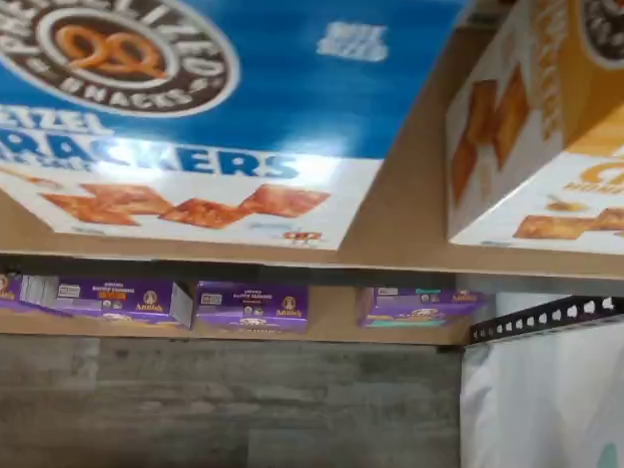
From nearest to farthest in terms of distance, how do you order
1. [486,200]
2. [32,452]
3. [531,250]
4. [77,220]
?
[486,200] < [77,220] < [531,250] < [32,452]

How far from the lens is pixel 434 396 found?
1.00 meters

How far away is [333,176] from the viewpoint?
0.20 m

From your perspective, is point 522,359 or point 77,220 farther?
point 522,359

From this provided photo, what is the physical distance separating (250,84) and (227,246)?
0.17 meters

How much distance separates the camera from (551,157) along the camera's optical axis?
19.2cm

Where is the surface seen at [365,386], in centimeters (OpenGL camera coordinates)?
(8.9, -25.4, -100.3)

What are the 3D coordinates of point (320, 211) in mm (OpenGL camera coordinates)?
(3, 9, -240)

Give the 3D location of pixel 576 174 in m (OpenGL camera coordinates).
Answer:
(0.088, 0.020, -0.201)

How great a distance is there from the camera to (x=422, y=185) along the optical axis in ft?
1.05

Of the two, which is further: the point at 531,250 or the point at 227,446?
the point at 227,446

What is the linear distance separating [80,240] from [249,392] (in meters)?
0.73

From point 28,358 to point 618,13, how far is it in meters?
1.02

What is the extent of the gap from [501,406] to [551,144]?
2.736 ft

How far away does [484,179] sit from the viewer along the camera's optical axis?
0.26 meters

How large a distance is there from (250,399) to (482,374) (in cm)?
37.4

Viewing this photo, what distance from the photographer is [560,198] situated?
22.6 cm

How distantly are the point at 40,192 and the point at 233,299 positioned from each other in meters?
0.53

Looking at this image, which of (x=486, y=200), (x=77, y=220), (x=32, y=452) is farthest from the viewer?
(x=32, y=452)

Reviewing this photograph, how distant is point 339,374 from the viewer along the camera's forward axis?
3.300 ft

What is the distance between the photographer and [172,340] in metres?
1.01

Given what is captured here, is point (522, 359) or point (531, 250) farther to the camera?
point (522, 359)

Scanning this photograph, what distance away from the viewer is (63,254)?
0.31 metres
